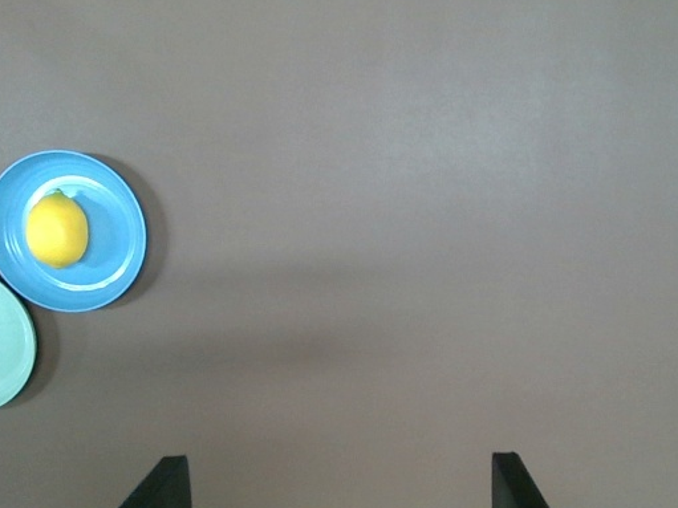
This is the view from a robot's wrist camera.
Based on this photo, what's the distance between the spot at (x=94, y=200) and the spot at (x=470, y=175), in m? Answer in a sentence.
As the crow flies, the spot at (x=94, y=200) to the spot at (x=470, y=175) is 0.469 m.
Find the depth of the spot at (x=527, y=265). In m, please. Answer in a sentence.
The spot at (x=527, y=265) sits 0.631 m from the camera.
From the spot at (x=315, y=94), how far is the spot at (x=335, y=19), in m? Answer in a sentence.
The spot at (x=335, y=19) lies at a distance from the spot at (x=315, y=94) of about 0.090 m.
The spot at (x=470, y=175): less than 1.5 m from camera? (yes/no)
yes
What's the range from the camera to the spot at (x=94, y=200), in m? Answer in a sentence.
Seen from the camera, the spot at (x=94, y=200) lies at a depth of 0.667 m.
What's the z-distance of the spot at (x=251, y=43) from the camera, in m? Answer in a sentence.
The camera sees the spot at (x=251, y=43) at a depth of 0.629 m.
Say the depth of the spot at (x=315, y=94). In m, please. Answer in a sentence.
From the viewpoint of this photo, the spot at (x=315, y=94) is 0.630 m away.
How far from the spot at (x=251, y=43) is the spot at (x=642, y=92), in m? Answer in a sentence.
The real-world distance between the spot at (x=642, y=92) and the spot at (x=251, y=43) is approximately 0.471 m.
